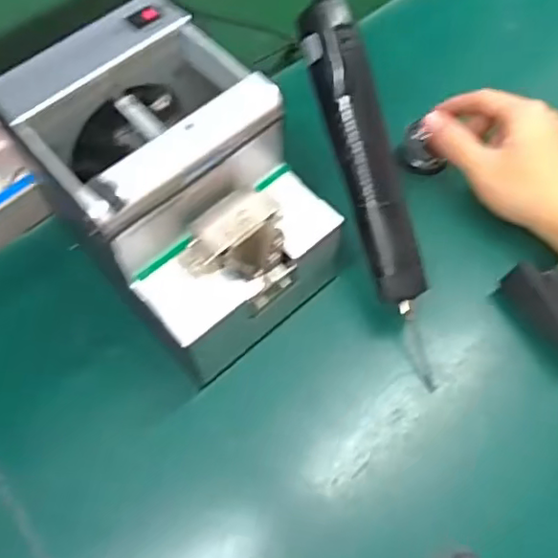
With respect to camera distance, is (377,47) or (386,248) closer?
(386,248)

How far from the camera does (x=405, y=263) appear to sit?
40.2 centimetres

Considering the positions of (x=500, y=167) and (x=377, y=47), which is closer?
(x=500, y=167)

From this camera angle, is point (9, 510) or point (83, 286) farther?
point (9, 510)

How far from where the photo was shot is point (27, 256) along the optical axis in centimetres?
45.2

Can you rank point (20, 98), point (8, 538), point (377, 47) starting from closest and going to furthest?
point (20, 98) < point (377, 47) < point (8, 538)

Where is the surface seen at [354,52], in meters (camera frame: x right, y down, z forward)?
(0.048, -0.144, 0.386)

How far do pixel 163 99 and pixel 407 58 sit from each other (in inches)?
12.22

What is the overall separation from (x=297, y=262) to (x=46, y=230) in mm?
212

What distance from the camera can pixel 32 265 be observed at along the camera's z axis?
1.496ft

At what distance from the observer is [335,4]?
0.387 meters

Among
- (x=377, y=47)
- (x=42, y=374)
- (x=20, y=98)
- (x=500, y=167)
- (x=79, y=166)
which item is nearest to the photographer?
(x=20, y=98)

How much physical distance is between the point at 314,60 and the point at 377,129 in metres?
0.060

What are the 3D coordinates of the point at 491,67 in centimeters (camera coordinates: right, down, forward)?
(21.9, -21.9, 63.1)

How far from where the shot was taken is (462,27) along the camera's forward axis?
61.1 cm

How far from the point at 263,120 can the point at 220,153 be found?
0.031 meters

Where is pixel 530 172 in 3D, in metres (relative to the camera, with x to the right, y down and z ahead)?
(0.176, -0.075, 0.430)

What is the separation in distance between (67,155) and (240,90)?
12.1cm

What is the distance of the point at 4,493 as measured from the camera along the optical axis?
59.8 cm

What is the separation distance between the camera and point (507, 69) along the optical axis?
63.3 cm

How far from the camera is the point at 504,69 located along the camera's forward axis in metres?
0.633

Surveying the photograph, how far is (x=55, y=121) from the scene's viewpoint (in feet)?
1.146

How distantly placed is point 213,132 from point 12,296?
0.222 metres
